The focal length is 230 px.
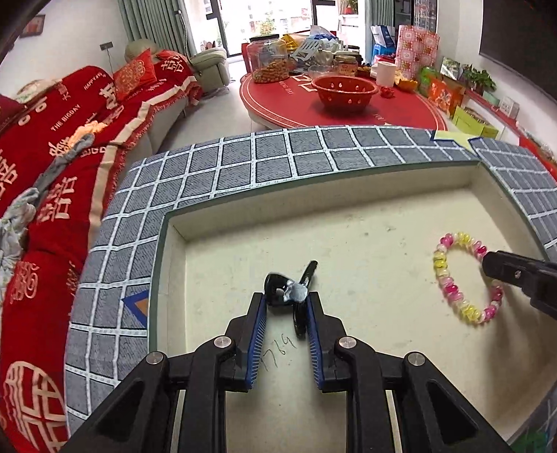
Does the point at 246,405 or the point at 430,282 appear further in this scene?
the point at 430,282

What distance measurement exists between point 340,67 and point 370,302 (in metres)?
0.93

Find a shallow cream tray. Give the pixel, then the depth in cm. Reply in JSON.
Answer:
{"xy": [320, 195], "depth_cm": 15.7}

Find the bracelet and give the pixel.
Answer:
[445, 274]

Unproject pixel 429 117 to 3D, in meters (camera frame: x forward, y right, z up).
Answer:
(0.514, 0.451, 0.340)

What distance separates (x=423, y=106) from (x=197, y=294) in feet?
2.73

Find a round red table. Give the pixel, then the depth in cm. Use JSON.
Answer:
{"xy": [284, 102], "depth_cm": 61.1}

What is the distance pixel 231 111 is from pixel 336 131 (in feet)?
5.63

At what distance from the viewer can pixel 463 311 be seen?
10.4 centimetres

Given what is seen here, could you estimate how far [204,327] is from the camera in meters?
0.13

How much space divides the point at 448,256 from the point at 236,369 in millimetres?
158

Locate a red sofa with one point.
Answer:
(46,155)

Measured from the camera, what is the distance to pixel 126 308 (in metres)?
0.14

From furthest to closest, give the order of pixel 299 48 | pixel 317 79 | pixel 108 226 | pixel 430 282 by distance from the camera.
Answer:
1. pixel 299 48
2. pixel 317 79
3. pixel 108 226
4. pixel 430 282

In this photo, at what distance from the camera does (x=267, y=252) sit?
0.506 feet

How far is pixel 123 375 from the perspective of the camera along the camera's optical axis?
109 mm

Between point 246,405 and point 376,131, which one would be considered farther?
point 376,131

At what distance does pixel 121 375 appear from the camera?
4.28 inches

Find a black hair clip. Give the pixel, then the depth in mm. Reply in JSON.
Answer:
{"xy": [291, 292], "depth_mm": 116}

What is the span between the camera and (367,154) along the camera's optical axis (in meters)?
0.22

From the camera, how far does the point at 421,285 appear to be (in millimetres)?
123

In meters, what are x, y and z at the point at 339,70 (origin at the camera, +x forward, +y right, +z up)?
(0.730, 0.238, 0.636)
